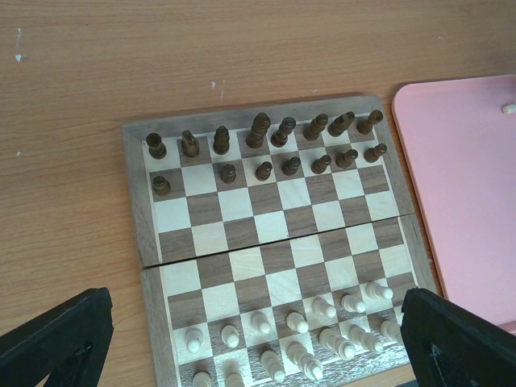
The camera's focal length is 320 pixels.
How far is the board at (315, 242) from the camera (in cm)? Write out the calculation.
True span ≈ 28.4 cm
Opposite edges: (143, 266), (418, 229)
Apparent span = sqrt((418 - 143)^2 + (266 - 229)^2) = 277 px
Distance from the camera = focal length * true span / apparent span = 320 * 28.4 / 277 = 32.8 cm
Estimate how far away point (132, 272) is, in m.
0.306
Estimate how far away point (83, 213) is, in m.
0.309
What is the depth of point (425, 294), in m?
0.085
